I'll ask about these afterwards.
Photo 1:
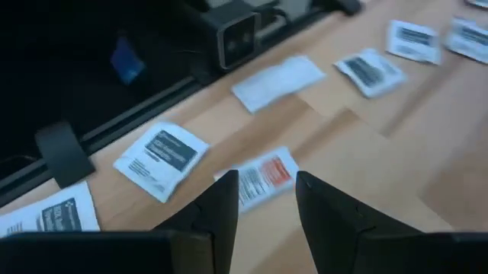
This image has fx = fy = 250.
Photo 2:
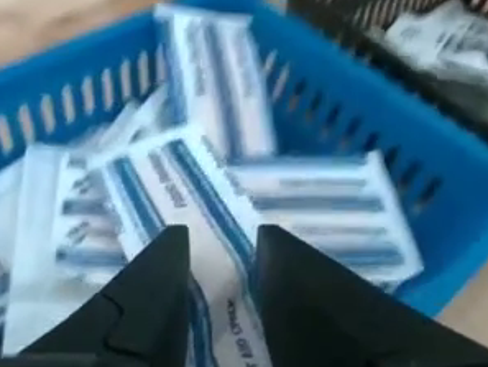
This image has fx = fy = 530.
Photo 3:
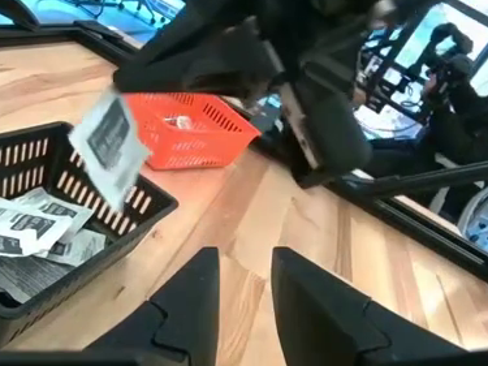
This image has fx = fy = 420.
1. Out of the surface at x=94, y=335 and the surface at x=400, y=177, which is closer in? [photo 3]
surface at x=94, y=335
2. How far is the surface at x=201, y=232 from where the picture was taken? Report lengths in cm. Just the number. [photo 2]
12.8
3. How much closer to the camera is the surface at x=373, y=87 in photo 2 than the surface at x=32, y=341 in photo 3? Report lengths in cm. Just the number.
6.8
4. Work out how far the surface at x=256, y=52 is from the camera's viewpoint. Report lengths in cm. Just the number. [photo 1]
24.7
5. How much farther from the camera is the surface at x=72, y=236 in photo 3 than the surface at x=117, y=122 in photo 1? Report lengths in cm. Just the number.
7.9
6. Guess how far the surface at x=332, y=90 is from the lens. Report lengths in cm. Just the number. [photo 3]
22.6
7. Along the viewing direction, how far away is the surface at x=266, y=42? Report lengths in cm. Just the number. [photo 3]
21.8
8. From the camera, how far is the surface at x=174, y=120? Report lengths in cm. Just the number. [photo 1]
21.0
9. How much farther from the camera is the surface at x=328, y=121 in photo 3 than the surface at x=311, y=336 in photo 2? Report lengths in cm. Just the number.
14.4
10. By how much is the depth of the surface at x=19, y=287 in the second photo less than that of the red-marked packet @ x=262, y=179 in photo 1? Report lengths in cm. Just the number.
6.0
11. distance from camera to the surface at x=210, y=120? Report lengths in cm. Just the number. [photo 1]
21.1
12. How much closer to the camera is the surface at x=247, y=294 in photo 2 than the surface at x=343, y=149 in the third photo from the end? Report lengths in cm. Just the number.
8.1
